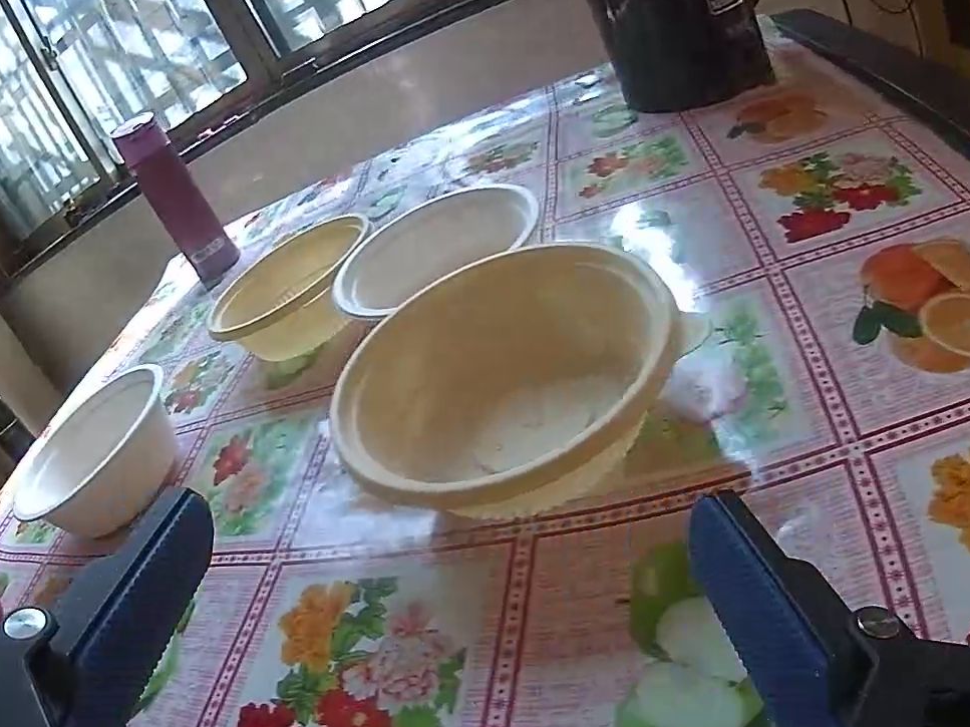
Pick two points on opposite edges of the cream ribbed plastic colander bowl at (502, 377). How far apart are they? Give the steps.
True size ≈ 13.9 cm
Edge pixels: (338, 455), (684, 316)
Apparent size = √((684 - 338)² + (455 - 316)²) = 373 px
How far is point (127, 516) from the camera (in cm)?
34.8
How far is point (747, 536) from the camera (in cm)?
8.6
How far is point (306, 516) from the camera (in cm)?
28.9
